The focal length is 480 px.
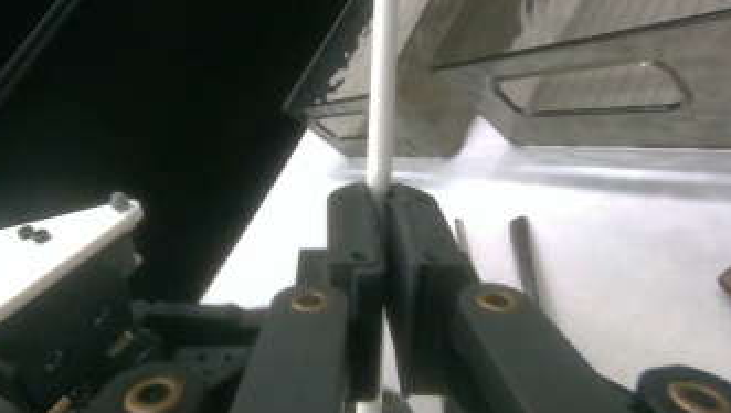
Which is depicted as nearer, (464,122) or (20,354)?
(20,354)

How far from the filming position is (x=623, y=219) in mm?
222

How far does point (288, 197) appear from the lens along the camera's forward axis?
1.657ft

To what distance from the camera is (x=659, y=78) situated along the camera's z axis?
0.18m

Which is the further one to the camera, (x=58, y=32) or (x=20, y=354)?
(x=58, y=32)

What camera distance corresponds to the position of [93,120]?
101.4cm

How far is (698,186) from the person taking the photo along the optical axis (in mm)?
205

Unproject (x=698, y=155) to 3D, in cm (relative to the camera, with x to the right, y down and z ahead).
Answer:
(14.2, -2.2, 21.2)

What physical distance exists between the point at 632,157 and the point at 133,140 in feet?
3.46

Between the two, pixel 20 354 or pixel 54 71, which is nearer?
pixel 20 354

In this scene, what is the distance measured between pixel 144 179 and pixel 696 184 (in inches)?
42.65

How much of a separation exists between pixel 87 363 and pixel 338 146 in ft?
0.99

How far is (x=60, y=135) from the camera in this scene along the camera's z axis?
99.4 centimetres

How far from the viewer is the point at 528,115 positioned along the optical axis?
0.25m

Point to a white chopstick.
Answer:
(380, 58)

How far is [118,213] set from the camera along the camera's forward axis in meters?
0.16

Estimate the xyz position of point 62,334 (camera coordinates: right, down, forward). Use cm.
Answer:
(-9.9, 4.2, 15.1)

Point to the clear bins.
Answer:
(628, 47)

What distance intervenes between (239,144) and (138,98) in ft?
0.82
